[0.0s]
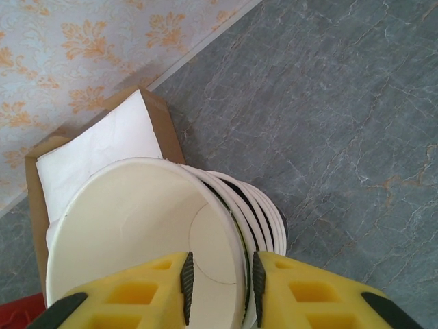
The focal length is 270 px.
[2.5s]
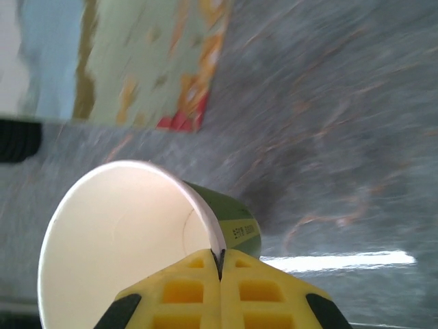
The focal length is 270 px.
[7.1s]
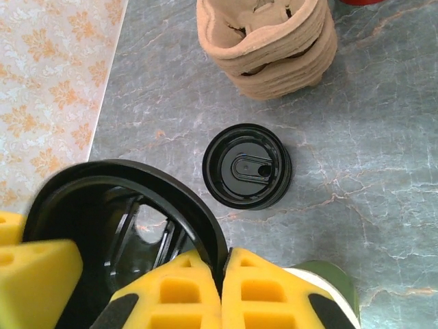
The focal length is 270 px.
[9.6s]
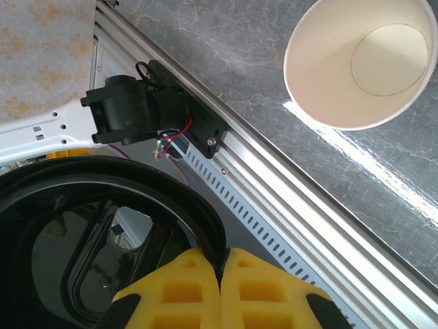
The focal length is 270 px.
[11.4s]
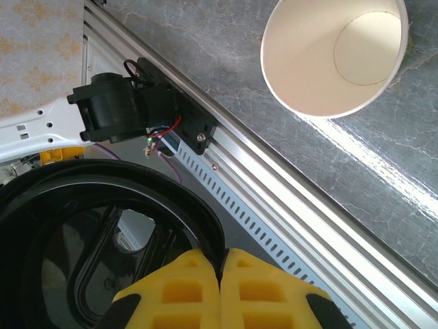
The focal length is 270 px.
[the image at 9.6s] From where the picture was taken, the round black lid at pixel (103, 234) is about 10.1 cm away.
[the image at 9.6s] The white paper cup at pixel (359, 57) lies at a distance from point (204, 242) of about 25.1 cm.
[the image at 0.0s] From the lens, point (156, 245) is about 15.7 cm away.
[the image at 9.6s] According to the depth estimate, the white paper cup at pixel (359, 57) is 25.2 cm from the camera.
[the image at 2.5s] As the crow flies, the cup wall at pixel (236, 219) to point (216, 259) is 4.6 cm.
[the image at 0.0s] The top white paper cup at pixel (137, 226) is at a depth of 14.6 cm.
